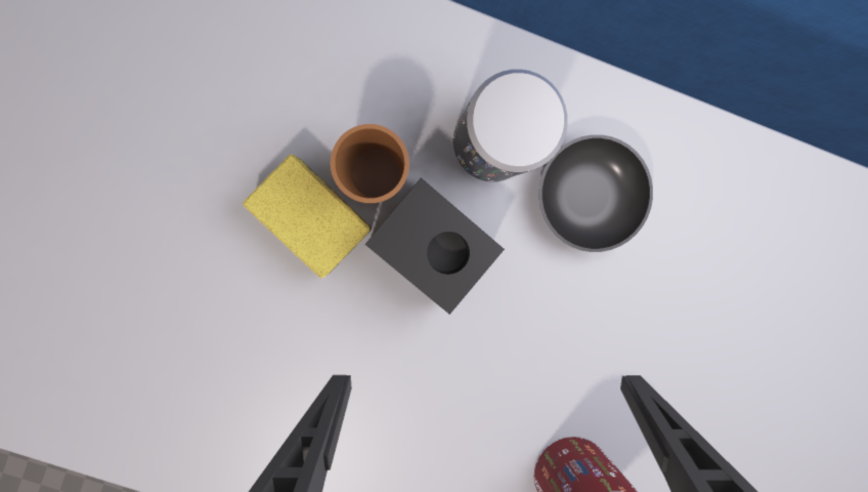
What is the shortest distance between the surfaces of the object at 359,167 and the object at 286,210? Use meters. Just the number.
0.01
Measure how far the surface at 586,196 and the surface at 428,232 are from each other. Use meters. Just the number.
0.17
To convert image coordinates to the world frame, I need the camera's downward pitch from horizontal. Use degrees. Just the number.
85
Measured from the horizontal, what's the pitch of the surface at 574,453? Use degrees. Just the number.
90
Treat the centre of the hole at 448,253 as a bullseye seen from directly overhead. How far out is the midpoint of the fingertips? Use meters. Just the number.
0.02
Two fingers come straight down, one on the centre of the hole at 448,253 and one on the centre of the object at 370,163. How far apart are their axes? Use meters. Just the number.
0.09
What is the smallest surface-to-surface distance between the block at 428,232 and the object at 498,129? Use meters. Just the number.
0.04
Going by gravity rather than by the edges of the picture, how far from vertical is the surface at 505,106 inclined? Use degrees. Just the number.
90
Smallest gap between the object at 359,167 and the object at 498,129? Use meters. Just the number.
0.05
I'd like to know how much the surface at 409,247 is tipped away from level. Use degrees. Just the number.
0
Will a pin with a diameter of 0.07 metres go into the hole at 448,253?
No
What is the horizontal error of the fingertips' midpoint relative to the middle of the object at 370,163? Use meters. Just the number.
0.09
